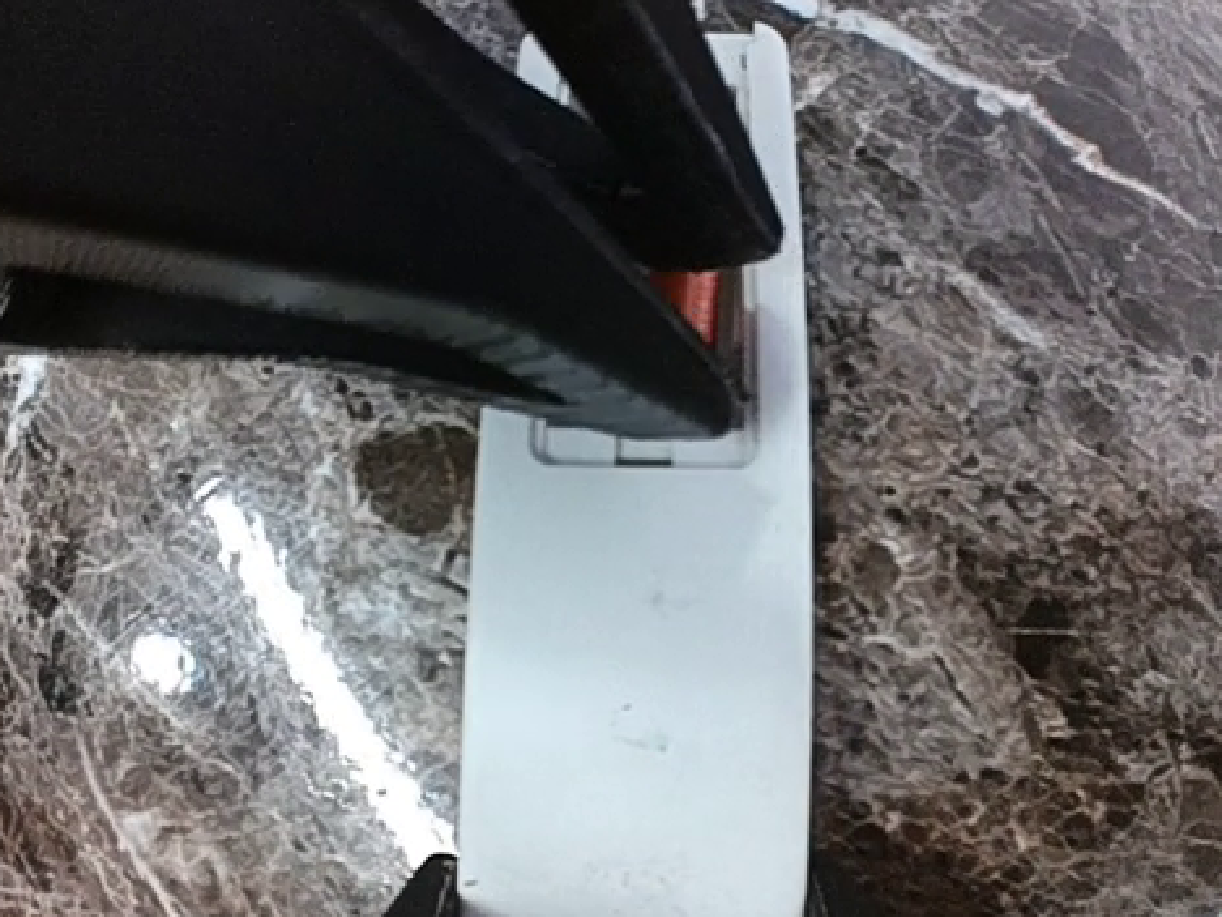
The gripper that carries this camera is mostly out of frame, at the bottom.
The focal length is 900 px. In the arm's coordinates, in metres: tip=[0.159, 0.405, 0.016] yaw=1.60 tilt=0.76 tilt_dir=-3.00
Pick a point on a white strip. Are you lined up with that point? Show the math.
White strip: pixel (635, 792)
Where the gripper would land if lowered straight down: (629, 896)
Error right in the image ≈ 0.002 m
Error up in the image ≈ 0.014 m
Image right, in the arm's axes = (cos(yaw), sin(yaw)) = (cos(1.60), sin(1.60)) = (-0.029, 1.000)
Image up, in the arm's axes = (-sin(yaw), cos(yaw)) = (-1.000, -0.029)
Move = error right * image right + error up * image up = 0.002 * (-0.029, 1.000) + 0.014 * (-1.000, -0.029) = (-0.014, 0.002) m
Target = tip + move = (0.159, 0.405) + (-0.014, 0.002) = (0.145, 0.407) m
Length of the move = sqrt((-0.014)^2 + 0.002^2) = 0.014 m
Lined up (within 0.02 m)? 0.014 < 0.02, so yes
